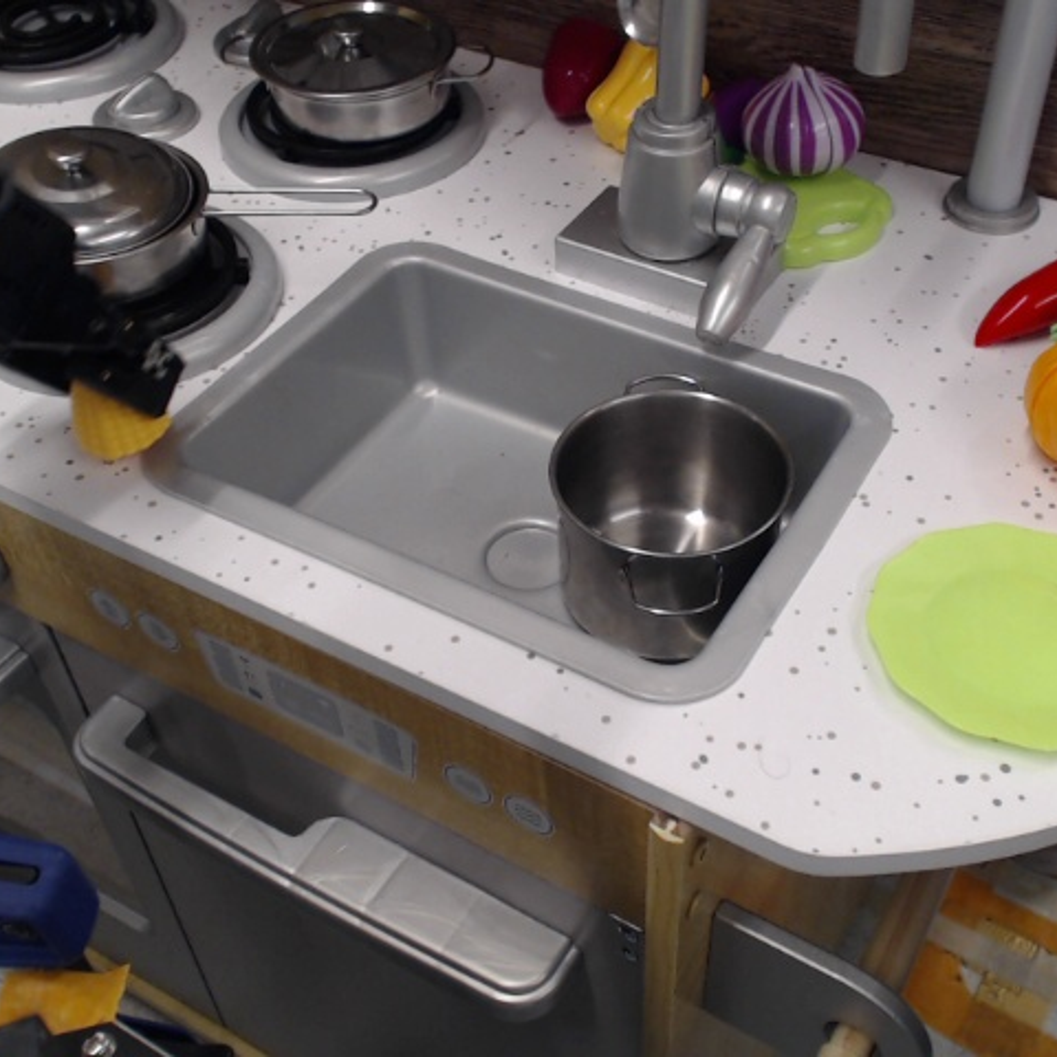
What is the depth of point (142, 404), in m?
0.495
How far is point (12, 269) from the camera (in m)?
0.449
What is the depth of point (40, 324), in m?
0.459
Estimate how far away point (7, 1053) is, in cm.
20.5
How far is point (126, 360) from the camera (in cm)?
46.7
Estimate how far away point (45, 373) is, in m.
0.513
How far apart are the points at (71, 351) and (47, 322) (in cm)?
2.5
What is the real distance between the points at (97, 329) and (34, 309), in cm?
3.0
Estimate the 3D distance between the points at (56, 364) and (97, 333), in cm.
8.0
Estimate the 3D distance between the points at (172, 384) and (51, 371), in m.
0.048
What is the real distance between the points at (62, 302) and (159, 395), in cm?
5.9
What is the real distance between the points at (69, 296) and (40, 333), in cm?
1.6
